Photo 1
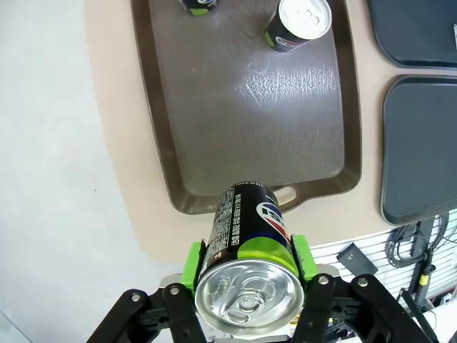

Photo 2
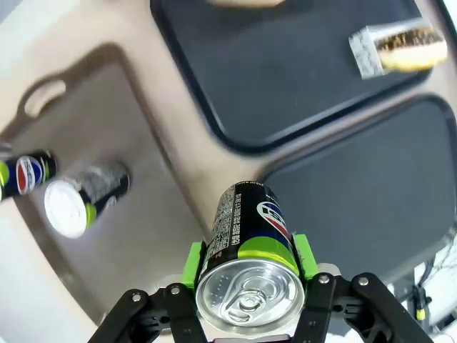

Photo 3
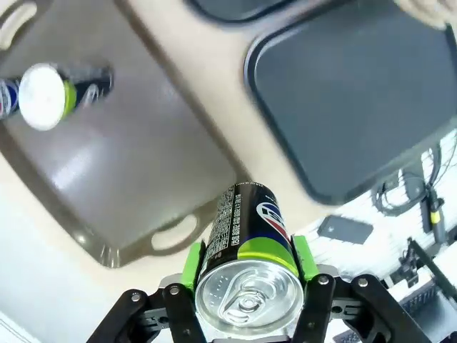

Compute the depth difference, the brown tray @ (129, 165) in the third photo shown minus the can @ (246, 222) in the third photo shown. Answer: 7.6 inches
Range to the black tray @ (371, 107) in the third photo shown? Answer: 12.1 inches
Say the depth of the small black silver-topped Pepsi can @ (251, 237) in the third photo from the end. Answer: 5.2 inches
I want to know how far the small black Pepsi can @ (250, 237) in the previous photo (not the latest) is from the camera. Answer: 4.7 inches
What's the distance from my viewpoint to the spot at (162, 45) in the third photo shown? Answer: 10.4 inches
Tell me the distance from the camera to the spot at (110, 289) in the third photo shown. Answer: 17.5 inches
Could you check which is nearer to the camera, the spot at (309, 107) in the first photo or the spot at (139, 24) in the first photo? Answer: The spot at (139, 24) in the first photo
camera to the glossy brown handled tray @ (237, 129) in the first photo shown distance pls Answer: 14.2 inches
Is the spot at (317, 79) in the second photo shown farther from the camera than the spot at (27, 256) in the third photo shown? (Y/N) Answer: N
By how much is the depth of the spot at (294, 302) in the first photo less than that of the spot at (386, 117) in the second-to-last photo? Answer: 6.8 inches
